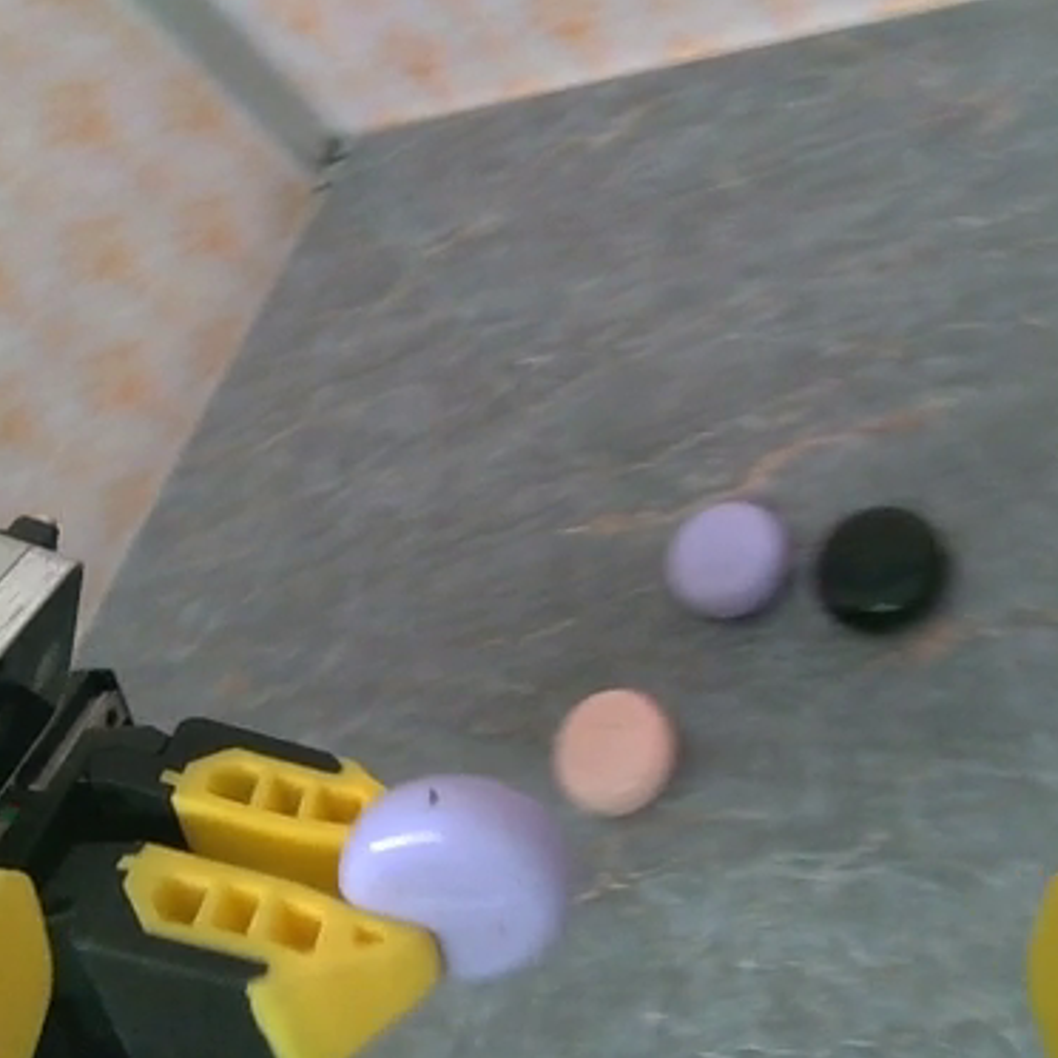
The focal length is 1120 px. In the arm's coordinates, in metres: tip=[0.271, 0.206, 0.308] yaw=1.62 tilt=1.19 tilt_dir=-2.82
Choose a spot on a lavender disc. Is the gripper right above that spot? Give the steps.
Lavender disc: at (729, 558)
Spot straight below the gripper: below the picture
Offset right in the picture ≈ -0.086 m
Offset up in the picture ≈ 0.223 m
Picture right, in the arm's axes = (cos(yaw), sin(yaw)) = (cos(1.62), sin(1.62)) = (-0.049, 0.999)
Picture up, in the arm's axes = (-sin(yaw), cos(yaw)) = (-0.999, -0.049)
Move = offset right × picture right + offset up × picture up = -0.086 × (-0.049, 0.999) + 0.223 × (-0.999, -0.049) = (-0.219, -0.097) m
New position = tip + move = (0.271, 0.206) + (-0.219, -0.097) = (0.052, 0.109) m
Distance to move = √((-0.219)² + (-0.097)²) = 0.240 m
Lined up (within 0.02 m)? 0.240 ≥ 0.02, so no
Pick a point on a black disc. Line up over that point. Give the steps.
Black disc: at (880, 567)
Spot straight below the gripper: below the picture
Offset right in the picture ≈ -0.029 m
Offset up in the picture ≈ 0.198 m
Picture right, in the arm's axes = (cos(yaw), sin(yaw)) = (cos(1.62), sin(1.62)) = (-0.049, 0.999)
Picture up, in the arm's axes = (-sin(yaw), cos(yaw)) = (-0.999, -0.049)
Move = offset right × picture right + offset up × picture up = -0.029 × (-0.049, 0.999) + 0.198 × (-0.999, -0.049) = (-0.196, -0.039) m
New position = tip + move = (0.271, 0.206) + (-0.196, -0.039) = (0.075, 0.167) m
Distance to move = √((-0.196)² + (-0.039)²) = 0.200 m
Lined up to begin with (within 0.02 m)? 0.200 ≥ 0.02, so no
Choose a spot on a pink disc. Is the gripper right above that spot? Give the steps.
Pink disc: at (615, 749)
Spot straight below the gripper: below the picture
Offset right in the picture ≈ -0.143 m
Offset up in the picture ≈ 0.155 m
Picture right, in the arm's axes = (cos(yaw), sin(yaw)) = (cos(1.62), sin(1.62)) = (-0.049, 0.999)
Picture up, in the arm's axes = (-sin(yaw), cos(yaw)) = (-0.999, -0.049)
Move = offset right × picture right + offset up × picture up = -0.143 × (-0.049, 0.999) + 0.155 × (-0.999, -0.049) = (-0.148, -0.150) m
New position = tip + move = (0.271, 0.206) + (-0.148, -0.150) = (0.123, 0.056) m
Distance to move = √((-0.148)² + (-0.150)²) = 0.211 m
Lined up (within 0.02 m)? 0.211 ≥ 0.02, so no
